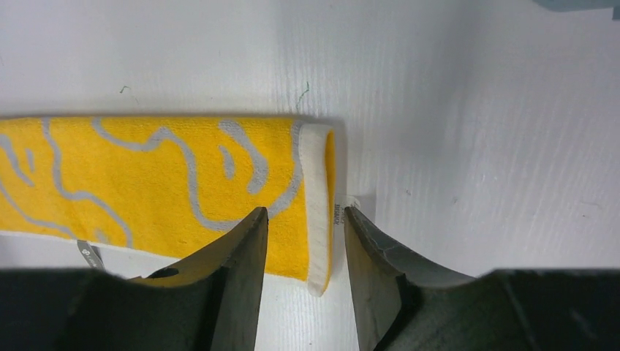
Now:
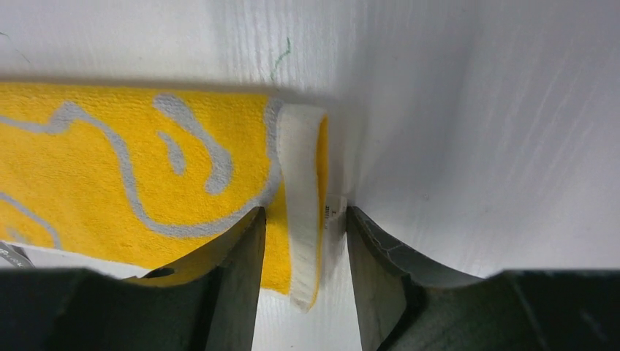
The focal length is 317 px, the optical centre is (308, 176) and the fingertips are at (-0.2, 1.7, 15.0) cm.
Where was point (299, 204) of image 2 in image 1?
[314, 195]
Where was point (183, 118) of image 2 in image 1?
[237, 135]
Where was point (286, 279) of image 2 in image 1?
[305, 267]
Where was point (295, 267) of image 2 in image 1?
[312, 252]
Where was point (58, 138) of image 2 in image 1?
[148, 154]
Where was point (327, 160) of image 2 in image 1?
[334, 163]
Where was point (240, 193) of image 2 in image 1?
[272, 191]
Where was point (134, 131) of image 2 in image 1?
[202, 146]
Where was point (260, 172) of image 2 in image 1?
[287, 174]
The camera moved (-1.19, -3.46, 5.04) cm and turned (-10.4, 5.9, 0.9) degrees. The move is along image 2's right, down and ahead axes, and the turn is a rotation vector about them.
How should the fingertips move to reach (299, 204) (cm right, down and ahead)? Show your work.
In image 1: (314, 195)
Lens distortion: small
With the camera's turn undone = (314, 195) rotated by (10.4, -5.9, -0.9) degrees = (281, 137)
Shift in y = 137 − 204 = -67 px
Pixels from centre = 137 − 176 = -39 px
Depth = (focal length × move down − pixels from centre × move ahead) / shift = (317 × (-3.46) − (-39) × 5.04) / (-67) = (-1096.82 − (-196.56)) / (-67) = -900.26 / (-67) = 13.4 cm
Right of the camera = (x − centre x) × depth / focal length = (299 − 308) × 13.4 / 317 = -0.4 cm
Down from the camera = (y − centre y) × depth / focal length = (204 − 176) × 13.4 / 317 = 1.2 cm
Offset = (right, down, depth) − fingertips = (-0.4, 1.2, 13.4) − (-0.2, 1.7, 15.0) = (-0.2, -0.5, -1.6) cm
Would the fingertips close on that exact spot? maybe
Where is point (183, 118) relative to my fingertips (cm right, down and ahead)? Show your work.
In image 1: (237, 135)
Lens distortion: small
With the camera's turn undone = (237, 135) rotated by (10.4, -5.9, -0.9) degrees = (197, 74)
Shift in y = 74 − 118 = -44 px
Pixels from centre = 74 − 176 = -102 px
Depth = (focal length × move down − pixels from centre × move ahead) / shift = (317 × (-3.46) − (-102) × 5.04) / (-44) = (-1096.82 − (-514.08)) / (-44) = -582.74 / (-44) = 13.2 cm
Right of the camera = (x − centre x) × depth / focal length = (183 − 308) × 13.2 / 317 = -5.2 cm
Down from the camera = (y − centre y) × depth / focal length = (118 − 176) × 13.2 / 317 = -2.4 cm
Offset = (right, down, depth) − fingertips = (-5.2, -2.4, 13.2) − (-0.2, 1.7, 15.0) = (-5.0, -4.1, -1.8) cm
Would the fingertips close on that exact spot? no
